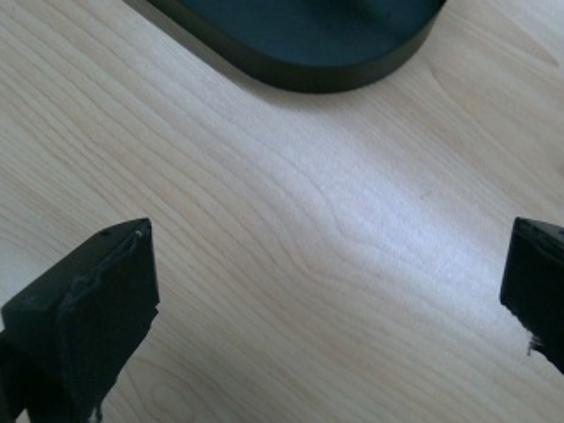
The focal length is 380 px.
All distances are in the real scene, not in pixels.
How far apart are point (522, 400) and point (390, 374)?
6.8 cm

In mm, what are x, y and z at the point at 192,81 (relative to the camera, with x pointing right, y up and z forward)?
(-51, 75, 222)

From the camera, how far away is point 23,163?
0.217 meters

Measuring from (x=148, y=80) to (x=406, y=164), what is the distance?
0.155m

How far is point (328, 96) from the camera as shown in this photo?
218 millimetres

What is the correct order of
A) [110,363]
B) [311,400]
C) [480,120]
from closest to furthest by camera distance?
1. [110,363]
2. [311,400]
3. [480,120]

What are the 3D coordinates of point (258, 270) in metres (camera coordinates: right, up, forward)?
(-0.012, -0.031, 0.202)

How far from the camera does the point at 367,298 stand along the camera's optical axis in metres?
0.198

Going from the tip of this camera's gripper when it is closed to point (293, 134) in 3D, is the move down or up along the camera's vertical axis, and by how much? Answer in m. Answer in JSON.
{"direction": "up", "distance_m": 0.049}

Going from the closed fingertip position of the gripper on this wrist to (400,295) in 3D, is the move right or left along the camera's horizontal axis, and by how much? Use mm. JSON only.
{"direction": "right", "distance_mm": 49}

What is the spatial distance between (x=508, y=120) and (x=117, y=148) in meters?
0.222

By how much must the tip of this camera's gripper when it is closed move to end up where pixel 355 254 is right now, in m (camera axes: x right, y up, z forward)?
(0.026, -0.016, 0.090)

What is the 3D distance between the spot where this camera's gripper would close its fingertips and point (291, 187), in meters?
0.100

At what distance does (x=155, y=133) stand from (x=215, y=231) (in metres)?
0.066

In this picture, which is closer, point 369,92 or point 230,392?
point 230,392

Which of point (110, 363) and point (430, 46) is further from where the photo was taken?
point (430, 46)

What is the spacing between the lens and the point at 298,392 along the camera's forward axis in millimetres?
191

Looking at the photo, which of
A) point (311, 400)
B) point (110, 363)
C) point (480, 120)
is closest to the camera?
point (110, 363)

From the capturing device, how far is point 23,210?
212 millimetres

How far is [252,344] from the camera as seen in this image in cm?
19.6

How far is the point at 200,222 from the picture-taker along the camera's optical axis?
20.8cm

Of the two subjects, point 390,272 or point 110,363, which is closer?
point 110,363

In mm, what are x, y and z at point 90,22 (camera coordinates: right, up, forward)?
(-114, 113, 231)

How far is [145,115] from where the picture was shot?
8.64 inches

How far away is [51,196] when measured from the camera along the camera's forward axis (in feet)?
0.698

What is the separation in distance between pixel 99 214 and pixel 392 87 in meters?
0.178

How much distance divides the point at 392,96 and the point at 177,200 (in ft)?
0.441
